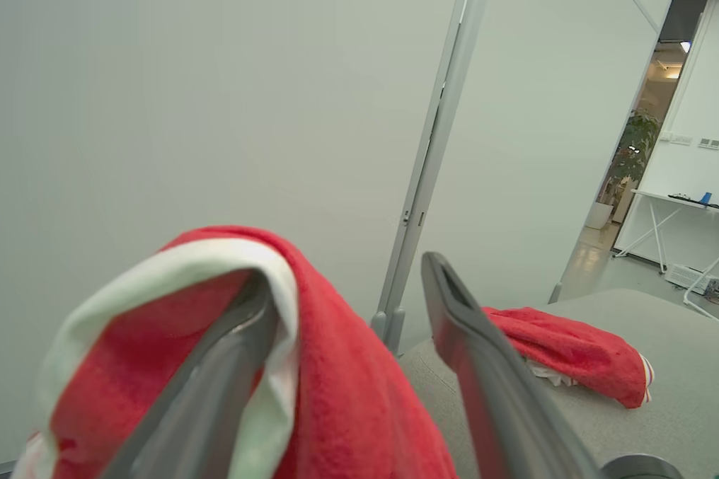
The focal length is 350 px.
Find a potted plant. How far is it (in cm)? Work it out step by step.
Location: (630, 159)
Endpoints: (602, 228), (648, 114)
Size in the image = √((648 - 602)² + (228 - 114)²) = 123 px
Physical size ≈ 128.7 cm
Distance from the camera = focal length · physical size / size in the image = 350 · 128.7 / 123 = 366.2 cm
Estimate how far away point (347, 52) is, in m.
0.562
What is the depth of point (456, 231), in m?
0.904
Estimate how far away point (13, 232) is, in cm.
40.2
